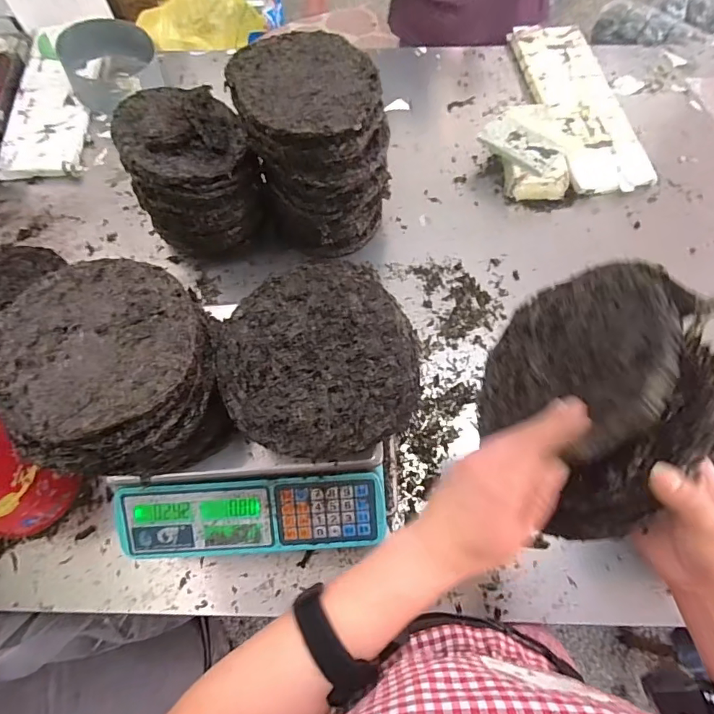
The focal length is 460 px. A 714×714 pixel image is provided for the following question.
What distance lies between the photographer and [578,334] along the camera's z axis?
381mm

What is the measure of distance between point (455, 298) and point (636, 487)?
0.51 meters

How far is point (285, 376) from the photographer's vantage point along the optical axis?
0.46 metres

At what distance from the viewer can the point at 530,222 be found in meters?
0.87

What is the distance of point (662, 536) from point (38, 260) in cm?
87.3

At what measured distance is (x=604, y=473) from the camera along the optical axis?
0.34 m

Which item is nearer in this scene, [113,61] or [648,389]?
[648,389]

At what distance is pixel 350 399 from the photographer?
1.471 ft

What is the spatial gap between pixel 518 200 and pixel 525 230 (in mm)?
65

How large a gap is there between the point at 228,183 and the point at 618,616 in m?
0.80

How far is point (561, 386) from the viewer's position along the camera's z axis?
378 mm

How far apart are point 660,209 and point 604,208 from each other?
0.11 metres

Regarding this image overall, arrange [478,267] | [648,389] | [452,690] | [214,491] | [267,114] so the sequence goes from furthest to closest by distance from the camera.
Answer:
1. [478,267]
2. [267,114]
3. [214,491]
4. [648,389]
5. [452,690]

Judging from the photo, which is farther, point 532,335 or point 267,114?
point 267,114

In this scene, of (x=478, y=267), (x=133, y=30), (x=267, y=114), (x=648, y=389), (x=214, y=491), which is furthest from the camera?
(x=133, y=30)

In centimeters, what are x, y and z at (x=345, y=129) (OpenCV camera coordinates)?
(-1.5, -29.9, 60.3)

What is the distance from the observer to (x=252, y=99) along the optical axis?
0.60m

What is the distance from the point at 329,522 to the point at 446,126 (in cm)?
82.6

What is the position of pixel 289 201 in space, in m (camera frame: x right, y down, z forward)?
(-0.108, -0.248, 0.735)

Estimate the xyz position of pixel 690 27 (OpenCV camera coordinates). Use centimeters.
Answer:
(131.1, -129.6, 180.3)

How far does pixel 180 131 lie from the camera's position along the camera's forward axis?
0.66 m

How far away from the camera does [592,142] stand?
2.928 feet

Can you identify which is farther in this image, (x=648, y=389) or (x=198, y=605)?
(x=198, y=605)
